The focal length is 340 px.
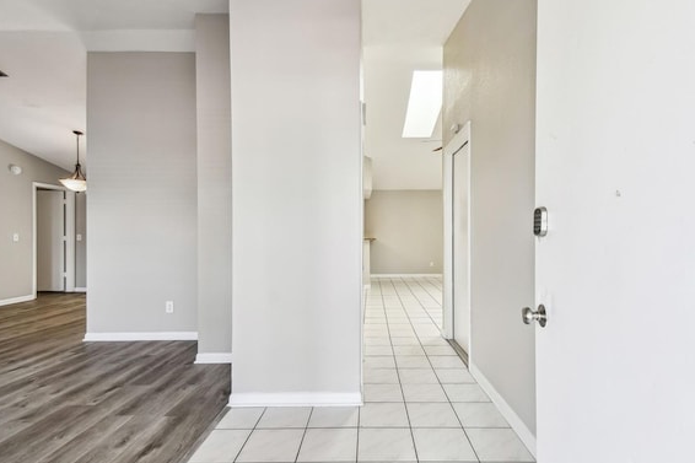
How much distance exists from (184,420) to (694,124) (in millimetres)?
2578

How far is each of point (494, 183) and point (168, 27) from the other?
321cm

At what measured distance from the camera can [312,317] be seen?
7.45 ft

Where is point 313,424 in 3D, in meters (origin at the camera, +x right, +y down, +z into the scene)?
(-0.20, 1.14, 2.03)

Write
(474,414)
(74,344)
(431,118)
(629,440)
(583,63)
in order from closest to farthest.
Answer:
(629,440) → (583,63) → (474,414) → (74,344) → (431,118)

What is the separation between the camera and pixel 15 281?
5.86m

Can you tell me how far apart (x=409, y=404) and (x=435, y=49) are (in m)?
3.39

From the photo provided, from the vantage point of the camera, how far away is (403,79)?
4352 millimetres

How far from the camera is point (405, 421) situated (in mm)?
2021

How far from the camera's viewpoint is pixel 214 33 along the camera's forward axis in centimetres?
305

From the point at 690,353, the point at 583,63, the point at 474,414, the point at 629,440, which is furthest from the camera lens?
the point at 474,414

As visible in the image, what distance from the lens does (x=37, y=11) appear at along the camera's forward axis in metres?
3.04

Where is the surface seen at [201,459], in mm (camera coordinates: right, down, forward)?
(-723, 1141, 1741)

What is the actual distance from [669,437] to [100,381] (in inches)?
131

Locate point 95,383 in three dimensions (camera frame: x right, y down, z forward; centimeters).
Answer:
(-189, 115, 266)

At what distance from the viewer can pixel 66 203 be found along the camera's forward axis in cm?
713

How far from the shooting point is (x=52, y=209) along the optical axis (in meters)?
7.06

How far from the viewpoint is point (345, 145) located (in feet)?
7.44

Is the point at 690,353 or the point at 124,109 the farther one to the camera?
the point at 124,109

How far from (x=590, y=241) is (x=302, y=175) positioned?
5.82ft

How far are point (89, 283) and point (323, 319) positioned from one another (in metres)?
2.83

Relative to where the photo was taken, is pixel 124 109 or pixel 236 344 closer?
pixel 236 344

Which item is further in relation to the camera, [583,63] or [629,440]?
[583,63]
